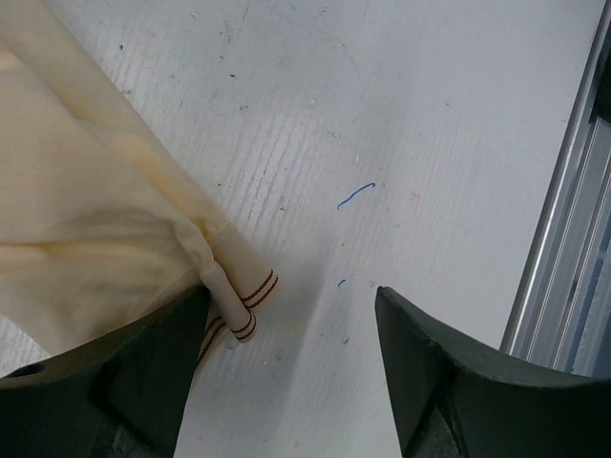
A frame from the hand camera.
Prompt: Where in the image do you see a metal rail, and how far from the camera (in millimeters)?
Response: <563, 239>, 247 millimetres

